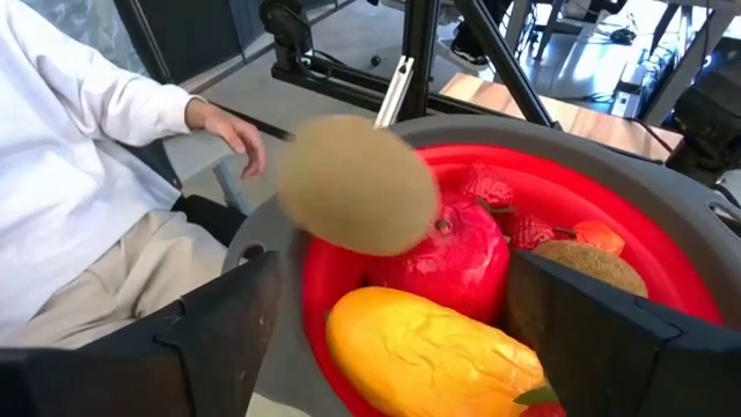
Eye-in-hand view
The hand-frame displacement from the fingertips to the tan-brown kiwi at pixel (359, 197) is 1 cm left, 1 cm up and 4 cm forward.
